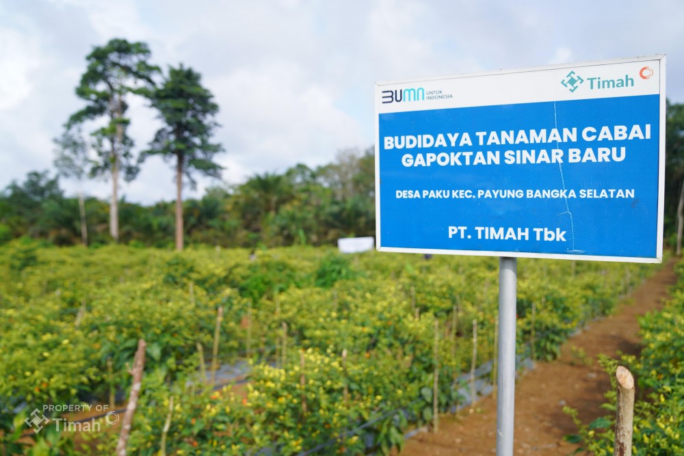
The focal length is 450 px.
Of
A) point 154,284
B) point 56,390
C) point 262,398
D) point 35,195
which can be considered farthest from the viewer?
point 35,195

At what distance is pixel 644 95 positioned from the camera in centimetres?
129

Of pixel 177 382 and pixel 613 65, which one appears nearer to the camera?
pixel 613 65

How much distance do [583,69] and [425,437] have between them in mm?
3527

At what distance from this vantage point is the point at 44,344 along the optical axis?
332cm

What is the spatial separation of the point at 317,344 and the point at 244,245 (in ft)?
67.8

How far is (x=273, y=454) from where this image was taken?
2.73m

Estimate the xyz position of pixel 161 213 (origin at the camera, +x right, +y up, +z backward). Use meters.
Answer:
(-10.27, 0.82, -25.31)

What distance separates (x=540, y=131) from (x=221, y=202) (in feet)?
84.4

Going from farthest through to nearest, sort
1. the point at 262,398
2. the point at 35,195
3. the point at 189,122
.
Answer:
1. the point at 35,195
2. the point at 189,122
3. the point at 262,398

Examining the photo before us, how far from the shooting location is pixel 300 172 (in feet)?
94.0

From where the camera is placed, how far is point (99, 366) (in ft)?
14.7

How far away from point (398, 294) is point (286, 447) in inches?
125

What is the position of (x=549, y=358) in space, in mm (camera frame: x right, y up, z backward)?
(2880, -1813, -6188)

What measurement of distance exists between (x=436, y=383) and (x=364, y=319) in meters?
0.87

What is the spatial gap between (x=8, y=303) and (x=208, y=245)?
17980 mm

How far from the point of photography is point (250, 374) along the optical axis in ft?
10.2

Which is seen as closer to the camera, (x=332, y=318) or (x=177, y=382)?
(x=177, y=382)

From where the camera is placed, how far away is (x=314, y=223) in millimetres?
24594

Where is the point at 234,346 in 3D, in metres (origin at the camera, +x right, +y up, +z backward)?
(-1.41, -1.56, -5.85)

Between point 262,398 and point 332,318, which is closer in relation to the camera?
point 262,398

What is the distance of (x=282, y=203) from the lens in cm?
2503

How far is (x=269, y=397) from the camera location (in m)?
2.79
